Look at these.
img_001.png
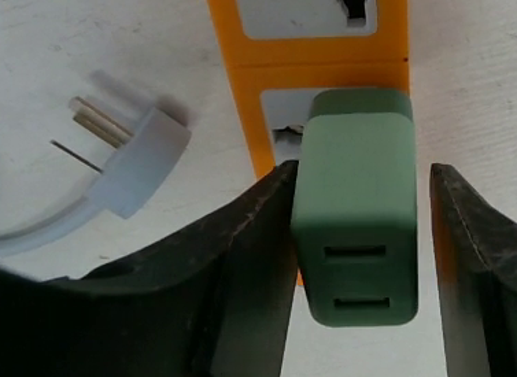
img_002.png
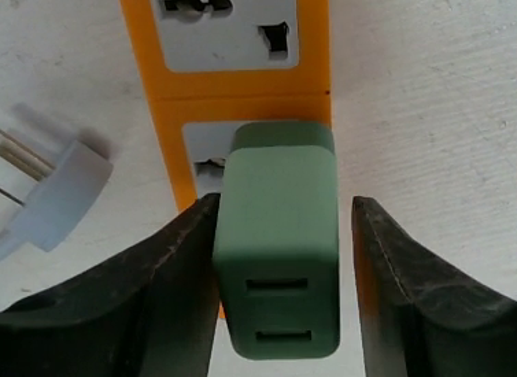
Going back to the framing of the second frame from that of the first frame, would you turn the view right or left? right
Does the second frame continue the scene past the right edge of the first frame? yes
